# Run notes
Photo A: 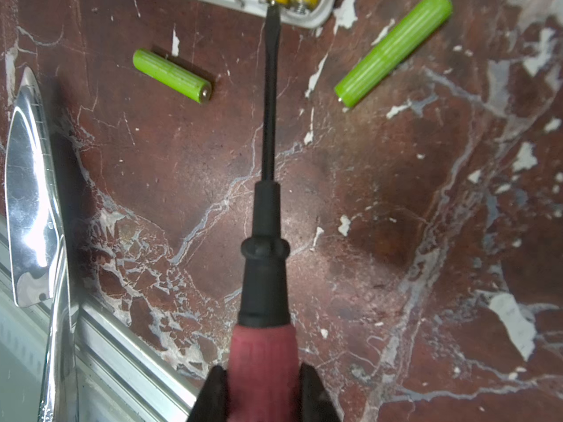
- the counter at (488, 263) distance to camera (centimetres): 12.5
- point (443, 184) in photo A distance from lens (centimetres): 12.3
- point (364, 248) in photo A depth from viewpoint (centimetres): 13.9
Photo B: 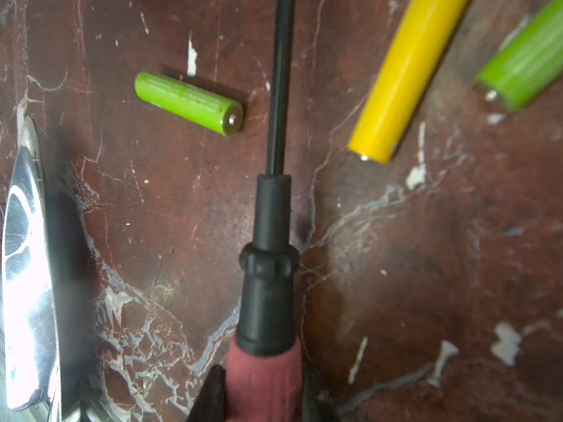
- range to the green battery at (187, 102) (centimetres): 9.3
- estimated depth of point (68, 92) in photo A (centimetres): 17.7
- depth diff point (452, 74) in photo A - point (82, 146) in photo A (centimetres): -7.0
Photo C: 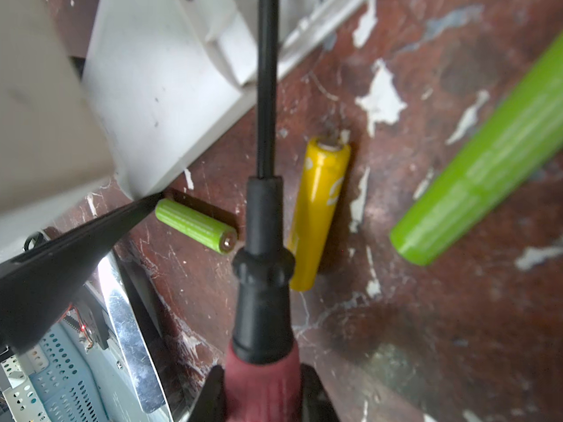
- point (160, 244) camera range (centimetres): 16.4
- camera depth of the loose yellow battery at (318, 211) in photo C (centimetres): 7.8
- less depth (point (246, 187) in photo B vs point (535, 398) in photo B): point (535, 398) in photo B
